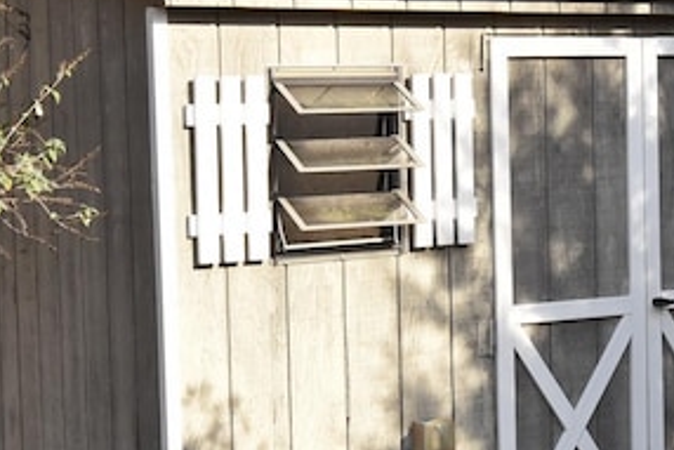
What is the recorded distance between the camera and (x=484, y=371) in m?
6.17

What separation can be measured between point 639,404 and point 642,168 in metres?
1.04

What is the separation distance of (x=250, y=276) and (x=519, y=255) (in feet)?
4.08

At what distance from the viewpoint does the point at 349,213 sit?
227 inches

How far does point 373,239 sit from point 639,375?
146 centimetres

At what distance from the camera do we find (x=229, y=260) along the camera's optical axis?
557 cm

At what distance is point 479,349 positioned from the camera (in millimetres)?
6159

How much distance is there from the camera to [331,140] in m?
5.74

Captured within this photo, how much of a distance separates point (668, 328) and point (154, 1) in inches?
108

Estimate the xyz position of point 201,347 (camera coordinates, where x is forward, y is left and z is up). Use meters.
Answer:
(5.56, 0.50, -0.45)

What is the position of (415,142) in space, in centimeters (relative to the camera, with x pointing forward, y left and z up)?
(594, -32, 33)

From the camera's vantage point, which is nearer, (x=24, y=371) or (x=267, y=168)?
(x=267, y=168)

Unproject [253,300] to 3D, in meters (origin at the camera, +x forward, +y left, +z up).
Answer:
(5.67, 0.31, -0.28)

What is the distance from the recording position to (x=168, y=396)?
5.49 m

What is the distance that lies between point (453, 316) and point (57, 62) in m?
1.95

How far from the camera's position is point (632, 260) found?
647cm

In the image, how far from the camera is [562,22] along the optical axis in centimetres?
633

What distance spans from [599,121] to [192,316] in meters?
2.04

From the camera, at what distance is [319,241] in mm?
5790
